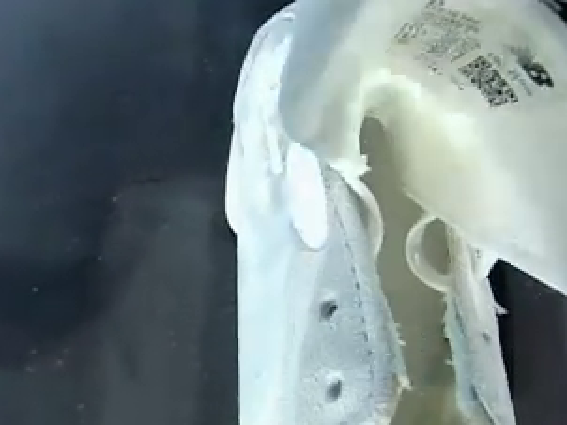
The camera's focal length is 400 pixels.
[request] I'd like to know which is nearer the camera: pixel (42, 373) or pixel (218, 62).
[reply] pixel (42, 373)
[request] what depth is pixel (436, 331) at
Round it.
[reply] 17 cm
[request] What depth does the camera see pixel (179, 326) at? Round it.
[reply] 17 cm
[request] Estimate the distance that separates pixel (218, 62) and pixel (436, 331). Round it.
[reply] 18 cm
